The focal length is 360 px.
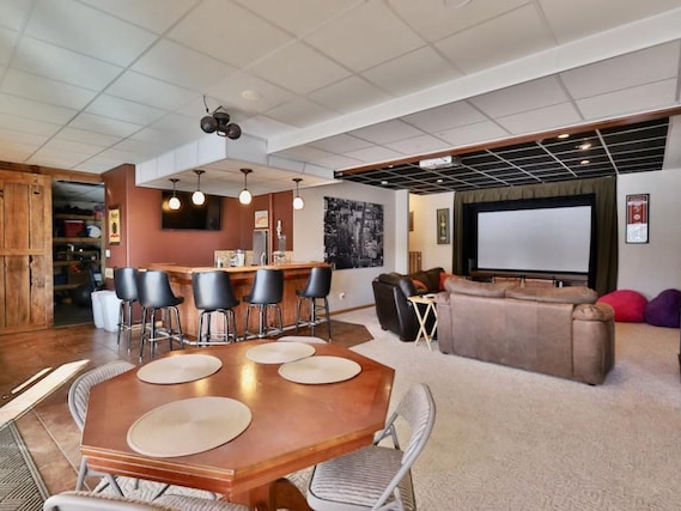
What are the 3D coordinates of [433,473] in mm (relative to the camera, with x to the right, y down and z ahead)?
(541, 1273, 2135)

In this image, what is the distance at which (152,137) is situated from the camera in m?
4.25

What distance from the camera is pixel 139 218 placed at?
5.71 m

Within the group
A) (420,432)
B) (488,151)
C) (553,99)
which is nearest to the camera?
(420,432)

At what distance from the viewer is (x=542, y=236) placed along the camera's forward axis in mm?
8097

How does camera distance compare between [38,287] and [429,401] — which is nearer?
[429,401]

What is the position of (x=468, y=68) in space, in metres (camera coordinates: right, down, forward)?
(1.00, -1.47, 2.89)

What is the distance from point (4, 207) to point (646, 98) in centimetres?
787

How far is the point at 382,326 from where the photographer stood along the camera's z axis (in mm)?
5657

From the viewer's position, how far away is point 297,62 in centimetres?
268

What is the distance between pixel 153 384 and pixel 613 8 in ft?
10.5

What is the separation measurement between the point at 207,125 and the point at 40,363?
10.9ft

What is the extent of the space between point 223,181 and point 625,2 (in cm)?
498

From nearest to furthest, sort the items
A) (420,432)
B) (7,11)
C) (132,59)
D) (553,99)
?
(420,432) < (7,11) < (132,59) < (553,99)

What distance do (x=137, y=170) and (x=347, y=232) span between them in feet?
12.8

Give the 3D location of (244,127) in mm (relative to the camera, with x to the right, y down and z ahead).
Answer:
(-1121, -1492, 4151)

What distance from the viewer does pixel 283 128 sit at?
4.24 m

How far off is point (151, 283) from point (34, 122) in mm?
2075

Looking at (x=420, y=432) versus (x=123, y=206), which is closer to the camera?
(x=420, y=432)

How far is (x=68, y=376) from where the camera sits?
355cm

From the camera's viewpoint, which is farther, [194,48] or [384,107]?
[384,107]

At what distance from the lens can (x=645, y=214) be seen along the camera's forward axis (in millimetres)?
6722

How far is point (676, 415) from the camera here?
291 centimetres
